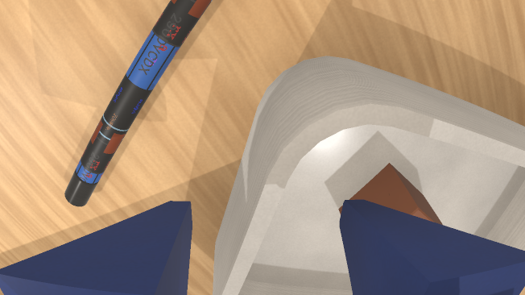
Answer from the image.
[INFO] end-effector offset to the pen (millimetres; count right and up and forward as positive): [-32, 36, 20]
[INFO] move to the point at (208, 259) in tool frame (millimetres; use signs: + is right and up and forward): [-20, -54, 36]
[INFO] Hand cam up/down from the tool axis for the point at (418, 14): up
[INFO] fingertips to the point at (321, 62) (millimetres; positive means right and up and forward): [17, 36, 24]
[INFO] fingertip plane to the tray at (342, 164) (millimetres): 30
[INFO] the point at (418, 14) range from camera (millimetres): 96
